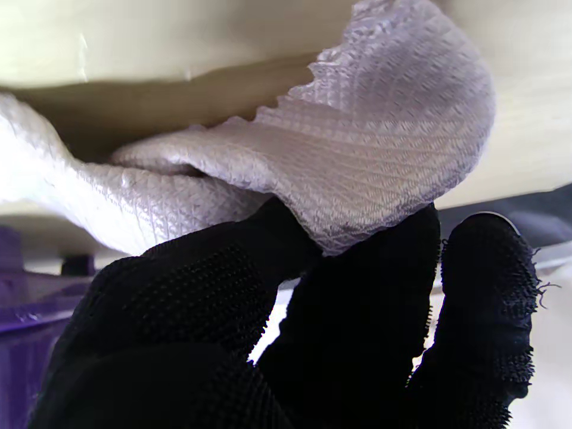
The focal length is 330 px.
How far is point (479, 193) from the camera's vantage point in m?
0.435

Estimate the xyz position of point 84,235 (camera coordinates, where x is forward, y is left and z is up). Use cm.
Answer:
(26.9, 17.0, -1.8)

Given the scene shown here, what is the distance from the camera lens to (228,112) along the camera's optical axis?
0.121 metres

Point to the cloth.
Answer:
[380,149]

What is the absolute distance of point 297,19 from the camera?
0.085 m

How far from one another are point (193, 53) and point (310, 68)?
35 mm

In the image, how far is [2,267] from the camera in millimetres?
196

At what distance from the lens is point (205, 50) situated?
0.290 ft

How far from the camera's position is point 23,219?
0.650ft

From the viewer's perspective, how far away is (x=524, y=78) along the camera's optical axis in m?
0.142

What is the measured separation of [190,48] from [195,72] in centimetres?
1.0

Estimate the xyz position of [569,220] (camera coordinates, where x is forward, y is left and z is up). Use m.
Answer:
(0.604, -0.513, -0.011)

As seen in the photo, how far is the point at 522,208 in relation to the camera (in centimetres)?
59.8

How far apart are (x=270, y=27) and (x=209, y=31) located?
0.016 m

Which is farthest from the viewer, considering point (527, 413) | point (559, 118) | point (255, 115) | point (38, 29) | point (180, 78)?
point (527, 413)

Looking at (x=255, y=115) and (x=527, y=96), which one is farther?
(x=527, y=96)

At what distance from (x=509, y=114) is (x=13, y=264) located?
31.1 cm

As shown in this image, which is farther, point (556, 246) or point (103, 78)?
point (556, 246)
